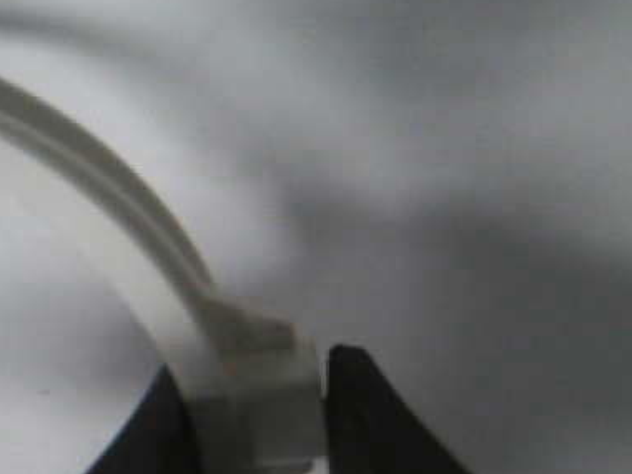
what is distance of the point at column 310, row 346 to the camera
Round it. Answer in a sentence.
That's 5 inches.
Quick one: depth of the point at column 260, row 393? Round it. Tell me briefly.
Maybe 4 inches.
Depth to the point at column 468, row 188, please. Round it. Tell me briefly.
Around 6 inches.
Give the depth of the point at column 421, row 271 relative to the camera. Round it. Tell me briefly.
Around 6 inches.
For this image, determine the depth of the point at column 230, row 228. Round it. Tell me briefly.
Approximately 6 inches.
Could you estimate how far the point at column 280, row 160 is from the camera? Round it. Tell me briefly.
Maybe 6 inches.
